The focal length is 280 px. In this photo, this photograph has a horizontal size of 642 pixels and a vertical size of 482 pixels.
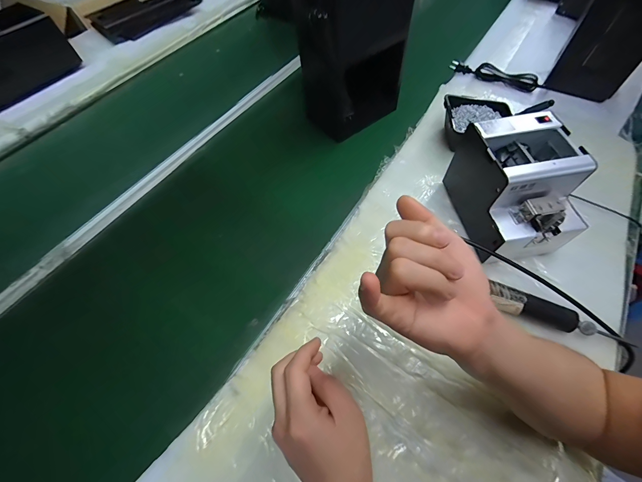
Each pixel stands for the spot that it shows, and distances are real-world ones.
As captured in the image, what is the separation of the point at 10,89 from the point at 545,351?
1.340 meters

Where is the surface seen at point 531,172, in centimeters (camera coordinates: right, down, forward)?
(28.3, -9.3, 38.2)

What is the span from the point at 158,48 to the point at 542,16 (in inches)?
49.14

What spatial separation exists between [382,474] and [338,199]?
0.634 meters

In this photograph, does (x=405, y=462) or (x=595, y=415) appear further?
(x=405, y=462)

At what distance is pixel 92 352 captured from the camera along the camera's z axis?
551 mm

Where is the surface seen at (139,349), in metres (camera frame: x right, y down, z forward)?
(-0.400, 0.239, 0.625)

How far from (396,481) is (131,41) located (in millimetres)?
1424

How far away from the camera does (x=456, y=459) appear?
1.135 ft

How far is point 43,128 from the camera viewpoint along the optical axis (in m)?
0.755

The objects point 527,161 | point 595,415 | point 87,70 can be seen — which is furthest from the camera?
point 87,70

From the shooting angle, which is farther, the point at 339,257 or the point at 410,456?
the point at 339,257

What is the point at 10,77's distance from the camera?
0.808 metres

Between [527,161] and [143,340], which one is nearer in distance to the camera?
[527,161]

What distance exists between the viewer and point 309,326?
1.411ft

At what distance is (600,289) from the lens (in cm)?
47.6

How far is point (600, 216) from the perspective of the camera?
50.1cm

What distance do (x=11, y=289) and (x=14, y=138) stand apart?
18.71 inches

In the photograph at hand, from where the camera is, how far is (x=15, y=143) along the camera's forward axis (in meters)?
0.734

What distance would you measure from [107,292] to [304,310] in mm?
468

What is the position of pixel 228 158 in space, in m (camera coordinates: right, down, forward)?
(-0.255, -0.228, 0.785)

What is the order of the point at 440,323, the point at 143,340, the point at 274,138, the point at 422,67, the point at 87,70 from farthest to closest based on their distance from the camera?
the point at 422,67, the point at 87,70, the point at 274,138, the point at 143,340, the point at 440,323

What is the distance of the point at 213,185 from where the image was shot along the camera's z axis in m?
0.792
